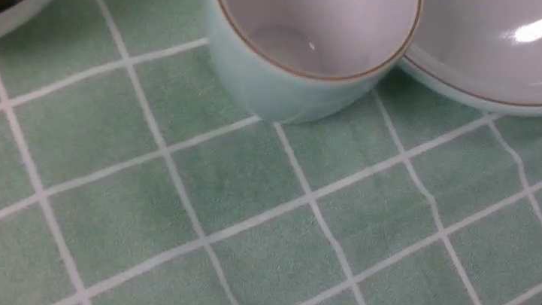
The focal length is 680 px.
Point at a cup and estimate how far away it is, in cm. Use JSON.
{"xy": [315, 0], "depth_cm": 28.5}
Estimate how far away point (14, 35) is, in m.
0.267
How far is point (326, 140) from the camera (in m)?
0.290
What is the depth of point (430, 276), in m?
0.285
